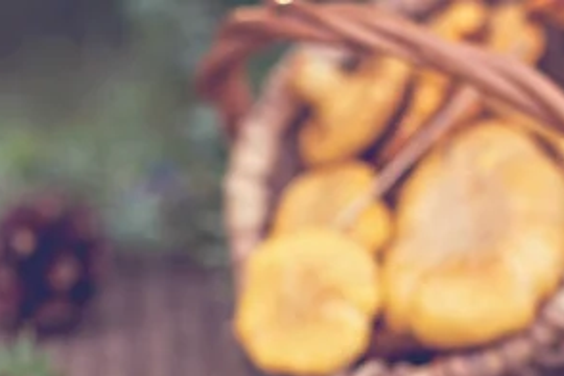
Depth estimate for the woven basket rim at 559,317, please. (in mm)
575

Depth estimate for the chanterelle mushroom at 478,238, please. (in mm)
598

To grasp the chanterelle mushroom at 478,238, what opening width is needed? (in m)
0.069

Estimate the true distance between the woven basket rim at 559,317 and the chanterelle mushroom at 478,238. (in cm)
3.9

